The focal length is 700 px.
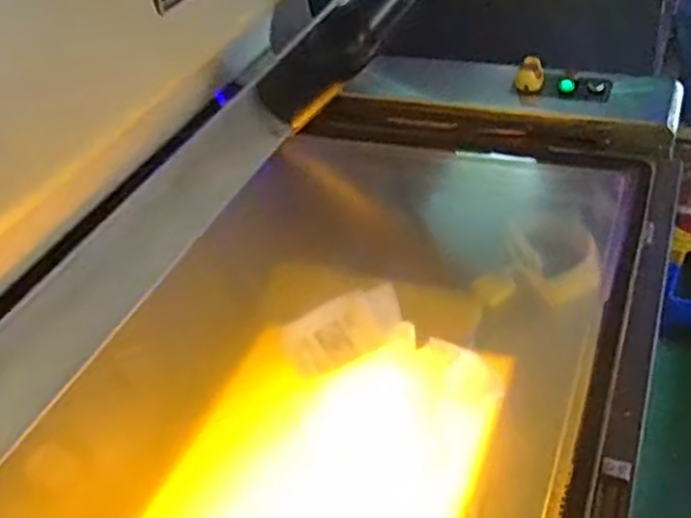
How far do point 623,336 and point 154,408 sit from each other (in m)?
0.736

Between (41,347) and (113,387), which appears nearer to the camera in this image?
(41,347)

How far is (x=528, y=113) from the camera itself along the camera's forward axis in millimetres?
1207

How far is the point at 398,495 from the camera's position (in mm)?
1003

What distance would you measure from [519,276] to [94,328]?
42.05 inches

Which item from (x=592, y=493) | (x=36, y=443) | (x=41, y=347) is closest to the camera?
(x=41, y=347)

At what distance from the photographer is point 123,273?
282 millimetres

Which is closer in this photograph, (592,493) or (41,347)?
(41,347)

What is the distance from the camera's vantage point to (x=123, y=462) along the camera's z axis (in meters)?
1.129

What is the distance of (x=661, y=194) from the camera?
1043mm

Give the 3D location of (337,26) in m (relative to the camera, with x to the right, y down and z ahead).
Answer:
(-0.001, -0.103, 0.317)

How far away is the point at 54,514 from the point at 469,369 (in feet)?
2.002

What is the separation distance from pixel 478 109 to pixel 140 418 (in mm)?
762

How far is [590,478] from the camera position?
72.0 cm

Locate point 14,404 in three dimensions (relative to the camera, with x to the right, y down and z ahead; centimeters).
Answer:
(-10.2, 4.7, 24.8)

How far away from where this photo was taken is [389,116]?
4.294 ft

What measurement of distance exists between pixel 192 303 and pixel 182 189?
938mm

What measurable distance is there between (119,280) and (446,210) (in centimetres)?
106.8

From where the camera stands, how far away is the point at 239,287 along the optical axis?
127.5 centimetres

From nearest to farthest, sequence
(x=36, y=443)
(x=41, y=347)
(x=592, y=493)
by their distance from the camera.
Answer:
1. (x=41, y=347)
2. (x=592, y=493)
3. (x=36, y=443)

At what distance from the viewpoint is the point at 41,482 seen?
1.051 meters

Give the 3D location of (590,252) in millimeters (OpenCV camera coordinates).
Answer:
(447, -11, 1209)
